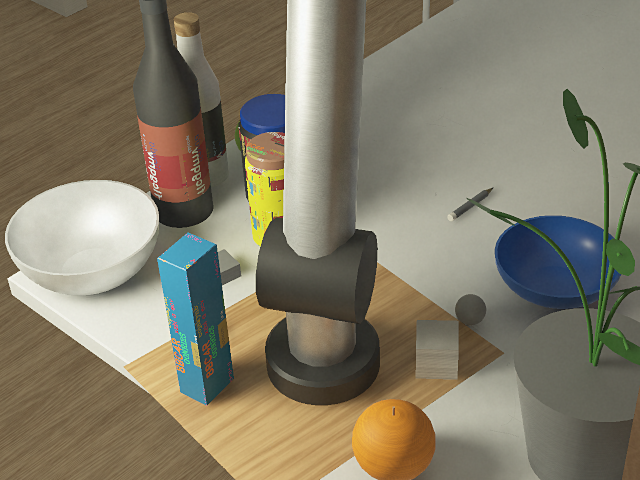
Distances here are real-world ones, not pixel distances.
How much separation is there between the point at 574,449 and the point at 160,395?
438 mm

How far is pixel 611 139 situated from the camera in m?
1.55

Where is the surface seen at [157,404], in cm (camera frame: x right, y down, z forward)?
(-35.1, 35.5, 248.8)

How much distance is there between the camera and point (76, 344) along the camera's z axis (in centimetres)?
264.4

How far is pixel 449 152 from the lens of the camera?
1.54 meters

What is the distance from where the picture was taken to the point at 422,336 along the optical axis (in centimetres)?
120.7

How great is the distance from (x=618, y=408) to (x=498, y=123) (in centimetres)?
66.2

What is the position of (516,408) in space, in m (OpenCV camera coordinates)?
(0.202, 0.173, 1.183)

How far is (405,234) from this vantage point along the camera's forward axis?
1410 millimetres

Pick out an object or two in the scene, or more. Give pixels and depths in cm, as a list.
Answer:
- pen (468, 205): 143.6 cm
- block (437, 349): 119.2 cm

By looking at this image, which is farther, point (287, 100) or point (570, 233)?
point (570, 233)

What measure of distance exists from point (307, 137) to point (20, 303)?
1857 millimetres

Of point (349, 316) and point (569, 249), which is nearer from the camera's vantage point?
point (349, 316)

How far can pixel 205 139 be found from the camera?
1456 mm

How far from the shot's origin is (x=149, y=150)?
137.7cm

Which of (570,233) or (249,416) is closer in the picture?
(249,416)

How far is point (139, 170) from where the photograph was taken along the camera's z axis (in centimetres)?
316.9

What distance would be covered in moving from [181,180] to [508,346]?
441 mm
